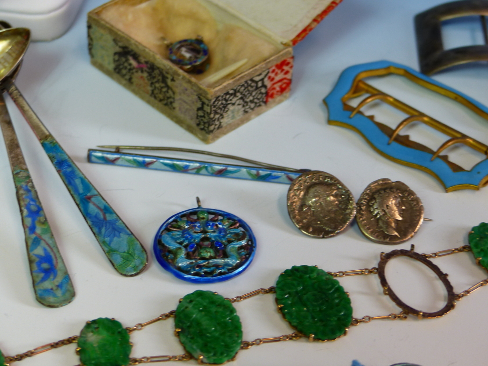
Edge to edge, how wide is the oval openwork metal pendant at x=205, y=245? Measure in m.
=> approx. 0.026 meters
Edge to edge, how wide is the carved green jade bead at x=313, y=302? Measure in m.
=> approx. 0.015 meters
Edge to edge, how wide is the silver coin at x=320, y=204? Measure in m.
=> approx. 0.019 meters
